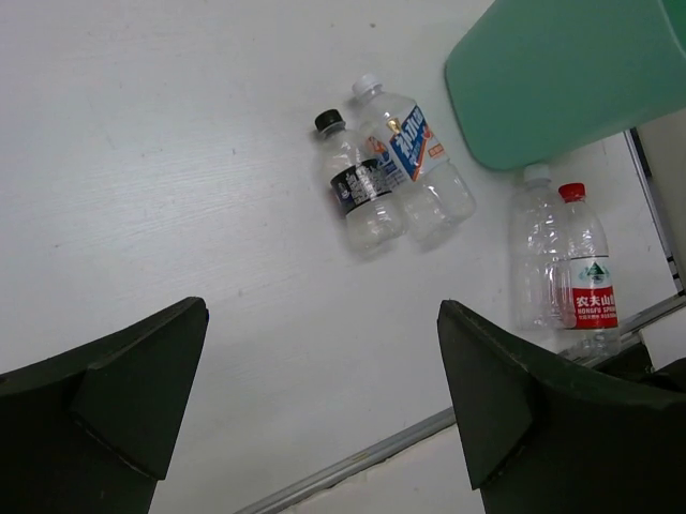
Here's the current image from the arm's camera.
Q1. Quick check: how far is the surface at [250, 344] from the surface at [588, 70]?
A) 0.591m
B) 0.408m
A1. B)

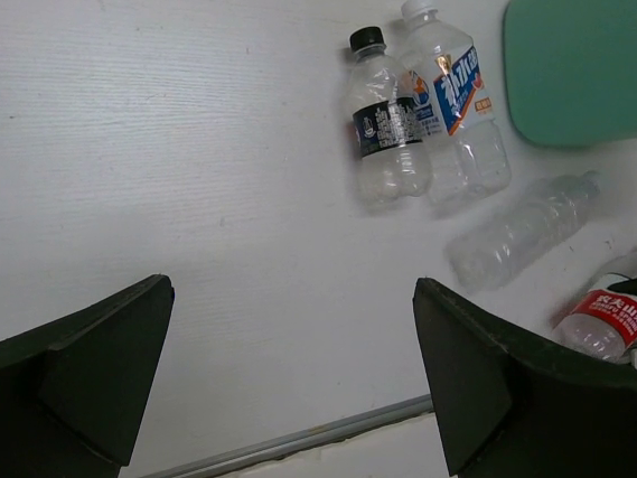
Q2. Quick check: how far is the surface at [423, 315] from the surface at [147, 55]?
A) 0.605m
B) 0.315m
A2. B)

